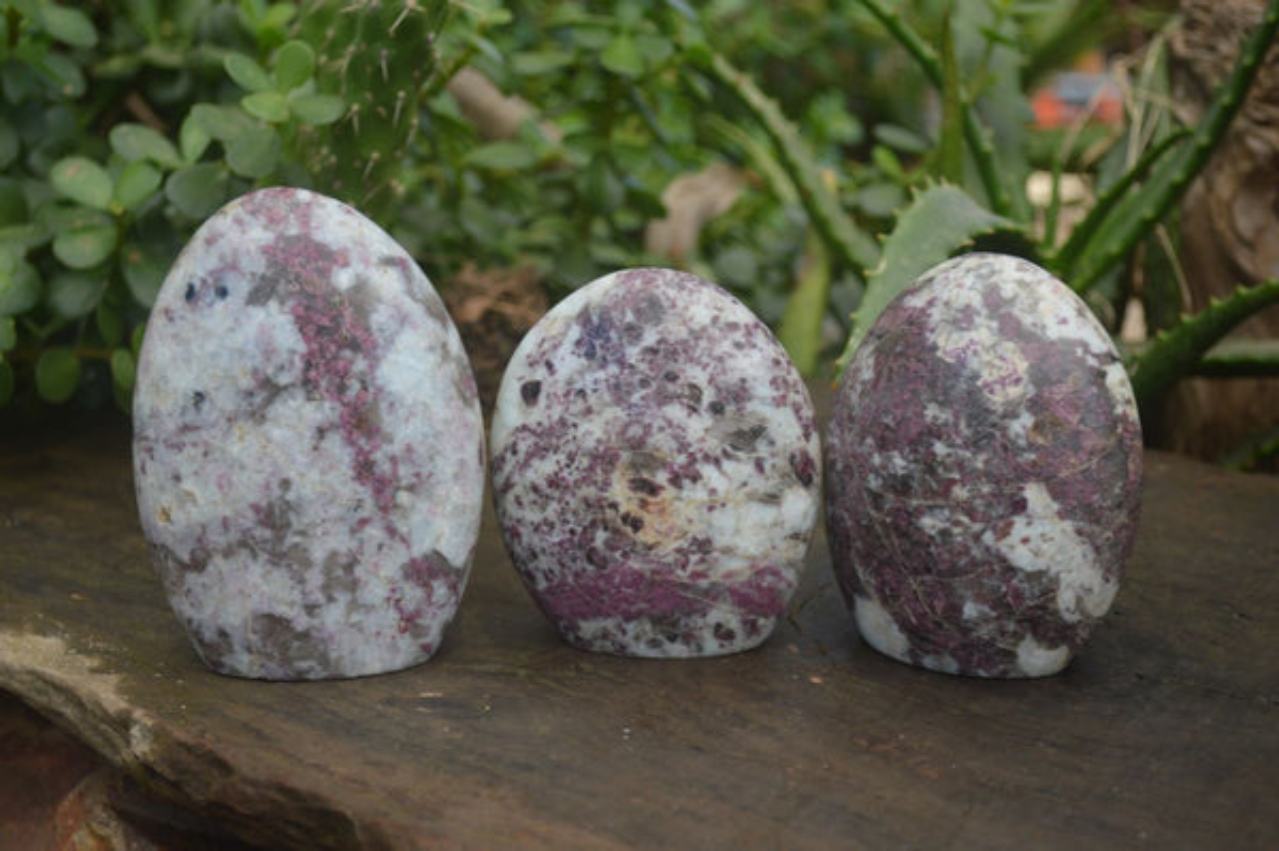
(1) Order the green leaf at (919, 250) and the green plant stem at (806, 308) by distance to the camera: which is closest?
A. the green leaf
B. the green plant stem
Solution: A.
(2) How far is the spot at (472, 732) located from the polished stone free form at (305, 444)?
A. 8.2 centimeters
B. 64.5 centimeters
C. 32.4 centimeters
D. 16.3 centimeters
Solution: A.
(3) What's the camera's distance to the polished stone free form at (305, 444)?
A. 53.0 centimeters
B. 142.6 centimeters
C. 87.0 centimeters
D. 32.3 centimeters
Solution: A.
